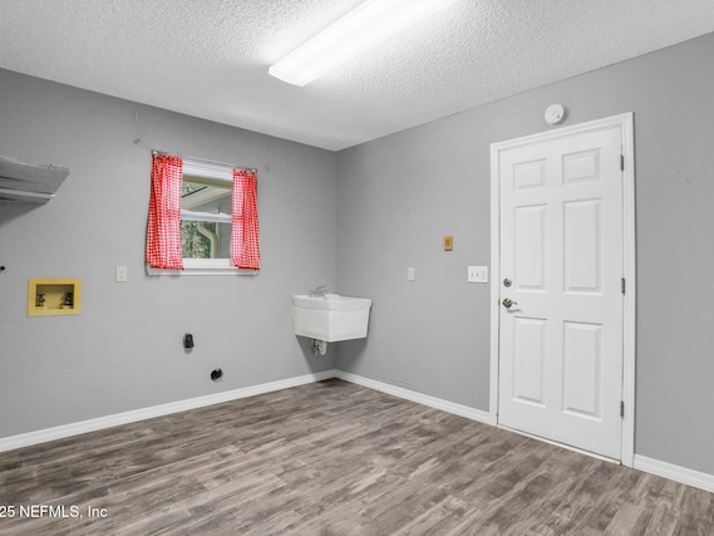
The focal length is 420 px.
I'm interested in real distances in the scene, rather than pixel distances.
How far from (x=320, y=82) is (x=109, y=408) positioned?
286cm

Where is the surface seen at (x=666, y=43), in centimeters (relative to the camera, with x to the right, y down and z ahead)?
(180, -130, 236)

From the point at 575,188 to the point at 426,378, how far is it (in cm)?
198

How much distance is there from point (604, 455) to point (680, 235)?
56.5 inches

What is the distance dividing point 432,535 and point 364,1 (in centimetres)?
255

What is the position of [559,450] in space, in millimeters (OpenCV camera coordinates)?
(1358, 1222, 2752)

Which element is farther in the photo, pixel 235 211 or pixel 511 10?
pixel 235 211

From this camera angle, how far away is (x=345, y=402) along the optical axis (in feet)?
12.3

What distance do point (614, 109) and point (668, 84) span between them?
0.29 meters

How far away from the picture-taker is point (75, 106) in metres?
3.07

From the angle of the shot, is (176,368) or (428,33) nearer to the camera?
(428,33)

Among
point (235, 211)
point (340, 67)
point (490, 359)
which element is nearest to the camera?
point (340, 67)

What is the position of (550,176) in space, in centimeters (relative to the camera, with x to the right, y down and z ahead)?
(136, -65, 289)

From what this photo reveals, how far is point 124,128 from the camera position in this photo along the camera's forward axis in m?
3.28

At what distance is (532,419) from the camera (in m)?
2.97

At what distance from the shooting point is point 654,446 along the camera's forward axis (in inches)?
95.2

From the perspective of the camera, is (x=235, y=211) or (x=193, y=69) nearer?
(x=193, y=69)

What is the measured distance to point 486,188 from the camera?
3.27 m

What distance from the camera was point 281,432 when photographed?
3.07m

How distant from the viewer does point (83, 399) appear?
3077 mm

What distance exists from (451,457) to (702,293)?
5.74 feet

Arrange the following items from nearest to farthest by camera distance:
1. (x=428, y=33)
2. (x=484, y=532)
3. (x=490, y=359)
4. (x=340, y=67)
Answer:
(x=484, y=532) → (x=428, y=33) → (x=340, y=67) → (x=490, y=359)

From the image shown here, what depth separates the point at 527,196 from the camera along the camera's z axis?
9.86 ft
